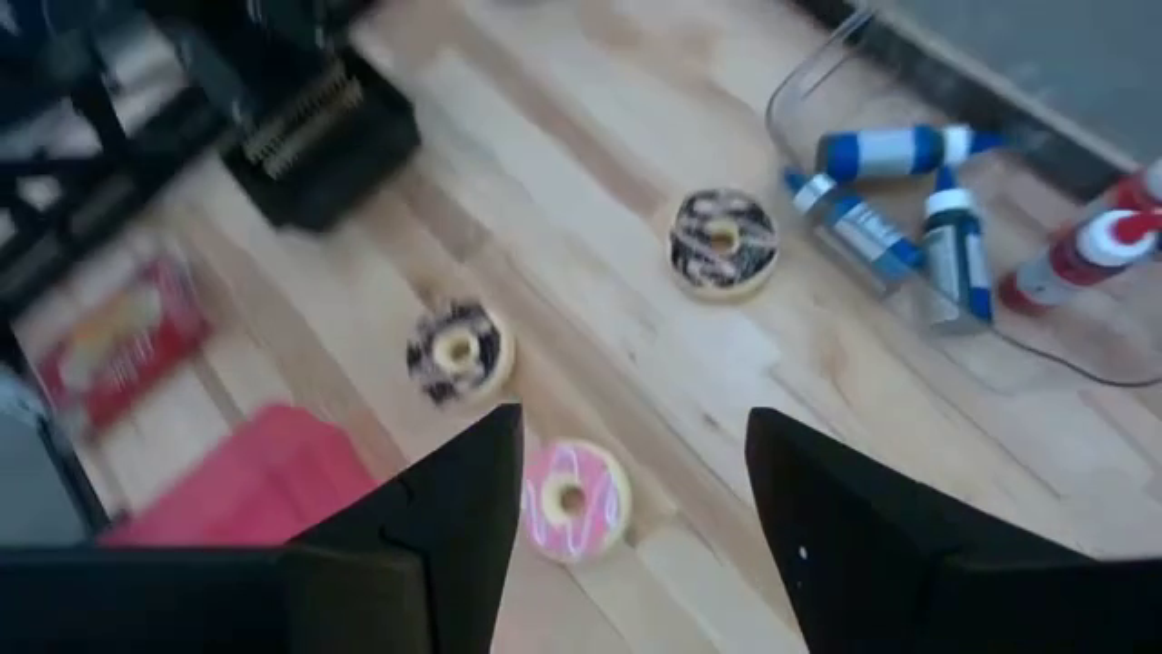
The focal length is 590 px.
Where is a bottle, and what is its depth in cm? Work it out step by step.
Position in the image: (874, 153)
Edge pixels: (817, 159), (1000, 143)
Size in the image = √((1000 − 817)² + (159 − 143)²) = 184 px
Real size ≈ 13.9 cm
Distance = focal length × real size ÷ size in the image = 590 × 13.9 ÷ 184 = 44.6 cm
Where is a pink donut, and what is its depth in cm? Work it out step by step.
Position in the image: (574, 496)
Edge pixels: (576, 442), (576, 562)
Size in the image = 562 − 442 = 120 px
Real size ≈ 7.8 cm
Distance = focal length × real size ÷ size in the image = 590 × 7.8 ÷ 120 = 38.4 cm
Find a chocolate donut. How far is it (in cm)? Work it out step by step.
Position in the image: (723, 237)
Edge pixels: (669, 244), (777, 244)
Size in the image = 777 − 669 = 108 px
Real size ≈ 7.8 cm
Distance = focal length × real size ÷ size in the image = 590 × 7.8 ÷ 108 = 42.6 cm
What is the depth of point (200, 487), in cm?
43.2
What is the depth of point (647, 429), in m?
0.43
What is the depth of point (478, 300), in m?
0.49
